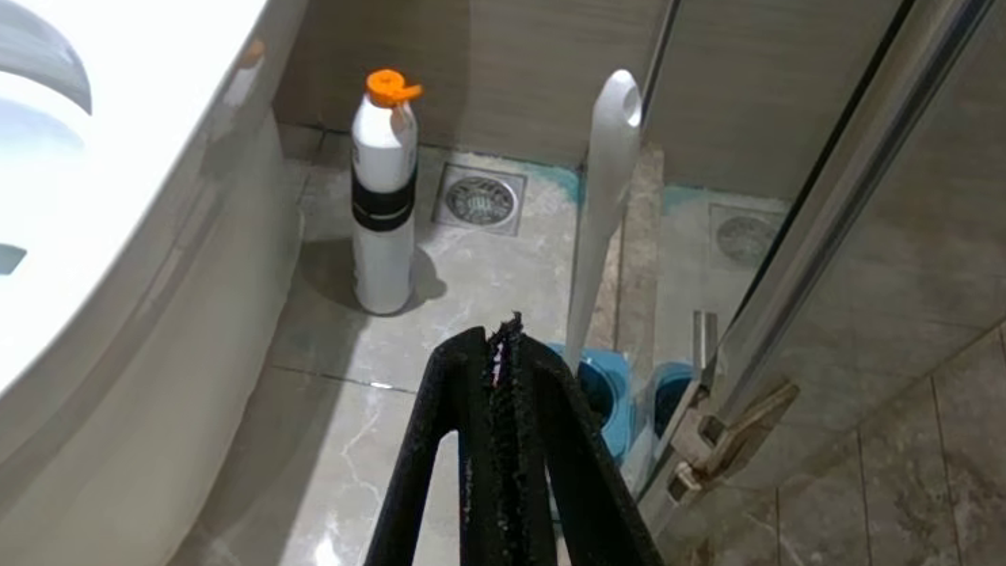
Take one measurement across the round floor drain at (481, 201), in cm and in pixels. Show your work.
Physical size: about 8.0 cm
Edges: (445, 201), (515, 201)
Size in the image = 515 - 445 = 70 px
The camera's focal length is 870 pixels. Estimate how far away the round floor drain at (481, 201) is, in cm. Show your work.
Distance = focal length * physical size / size in the image = 870 * 8.0 / 70 = 99.4 cm
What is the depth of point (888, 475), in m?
0.778
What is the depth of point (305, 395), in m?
0.847
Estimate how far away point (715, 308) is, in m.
0.474
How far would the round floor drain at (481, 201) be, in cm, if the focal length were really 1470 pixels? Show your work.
Distance = focal length * physical size / size in the image = 1470 * 8.0 / 70 = 168.0 cm
